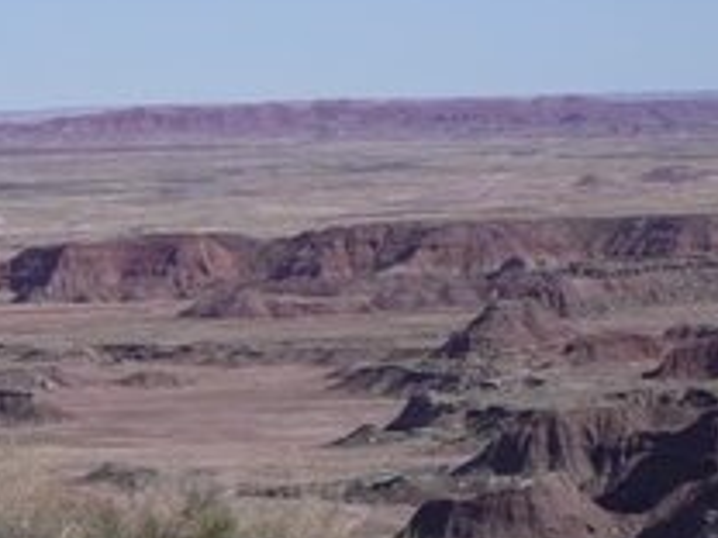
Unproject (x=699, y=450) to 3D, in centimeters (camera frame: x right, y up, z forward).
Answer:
(705, -377, 5117)

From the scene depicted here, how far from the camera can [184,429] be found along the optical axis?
65582mm

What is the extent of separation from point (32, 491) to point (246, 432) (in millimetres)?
48220

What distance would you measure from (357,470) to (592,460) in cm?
549

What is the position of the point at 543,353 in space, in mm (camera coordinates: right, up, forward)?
(5792, -2672, 77309)

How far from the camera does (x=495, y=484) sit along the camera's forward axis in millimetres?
49922

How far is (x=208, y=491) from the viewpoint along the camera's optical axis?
17.4 metres

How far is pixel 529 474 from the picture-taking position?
52.9 metres

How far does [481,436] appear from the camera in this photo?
61.9 metres

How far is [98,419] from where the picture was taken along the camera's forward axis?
69045 millimetres

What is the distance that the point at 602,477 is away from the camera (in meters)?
53.5

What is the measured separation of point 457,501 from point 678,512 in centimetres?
405

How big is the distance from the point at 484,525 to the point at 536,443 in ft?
41.3

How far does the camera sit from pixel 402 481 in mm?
52459

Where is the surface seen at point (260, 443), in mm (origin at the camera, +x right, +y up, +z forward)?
(-2494, -4425, 61866)

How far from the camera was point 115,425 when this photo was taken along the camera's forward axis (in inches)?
2639
